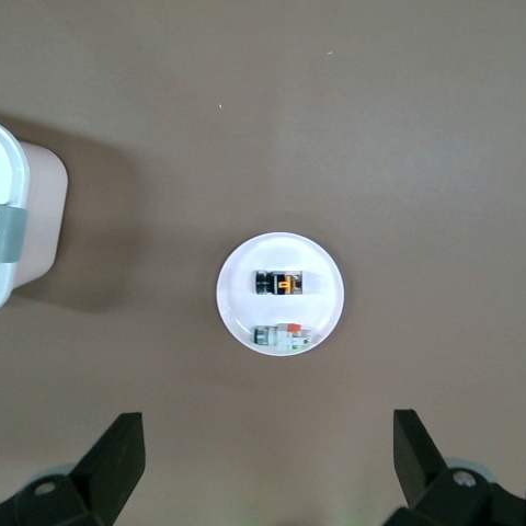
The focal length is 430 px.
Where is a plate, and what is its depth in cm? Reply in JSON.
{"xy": [246, 309], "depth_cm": 63.3}
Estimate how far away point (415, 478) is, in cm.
12.1
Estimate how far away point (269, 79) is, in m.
0.59
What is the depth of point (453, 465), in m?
0.67
